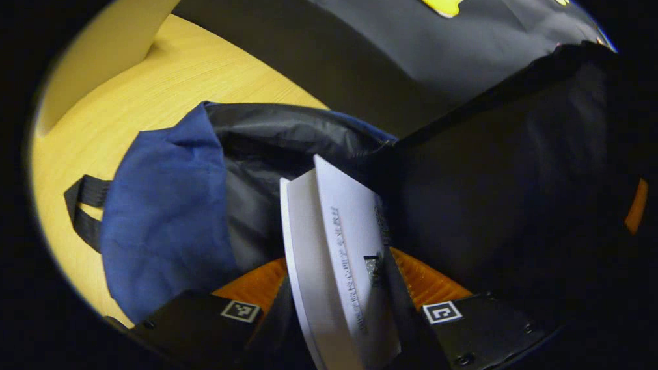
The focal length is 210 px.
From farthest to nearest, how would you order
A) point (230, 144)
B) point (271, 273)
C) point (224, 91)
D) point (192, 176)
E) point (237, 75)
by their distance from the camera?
1. point (237, 75)
2. point (224, 91)
3. point (230, 144)
4. point (192, 176)
5. point (271, 273)

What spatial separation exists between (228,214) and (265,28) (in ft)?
1.289

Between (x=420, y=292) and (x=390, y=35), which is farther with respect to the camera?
(x=390, y=35)

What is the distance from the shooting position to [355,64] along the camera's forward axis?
0.322 m

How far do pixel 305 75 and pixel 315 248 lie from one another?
0.385 metres

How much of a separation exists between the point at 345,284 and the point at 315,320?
3.0cm

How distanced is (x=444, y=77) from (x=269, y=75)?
0.348 meters

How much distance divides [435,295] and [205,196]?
164 mm

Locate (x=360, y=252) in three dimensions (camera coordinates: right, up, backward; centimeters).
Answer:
(1.7, -4.5, -11.2)

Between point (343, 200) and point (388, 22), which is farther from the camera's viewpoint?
point (388, 22)

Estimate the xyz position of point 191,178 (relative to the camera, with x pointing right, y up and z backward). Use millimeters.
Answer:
(-106, 4, -132)

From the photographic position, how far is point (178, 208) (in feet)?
0.384

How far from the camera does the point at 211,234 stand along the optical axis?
0.431ft

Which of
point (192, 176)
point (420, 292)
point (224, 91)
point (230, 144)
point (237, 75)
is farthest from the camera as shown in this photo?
point (237, 75)

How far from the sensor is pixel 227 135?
0.485 feet

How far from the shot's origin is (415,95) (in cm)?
34.6

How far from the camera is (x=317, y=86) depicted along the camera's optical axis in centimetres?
37.3

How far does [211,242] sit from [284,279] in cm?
6.8

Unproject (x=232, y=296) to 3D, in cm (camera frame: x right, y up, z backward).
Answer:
(-4.6, -6.0, -7.5)

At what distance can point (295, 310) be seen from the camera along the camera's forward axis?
0.087 metres

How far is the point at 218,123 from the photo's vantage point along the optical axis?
14.6 cm

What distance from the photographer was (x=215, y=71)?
24.6cm

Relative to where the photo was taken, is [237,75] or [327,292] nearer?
[327,292]
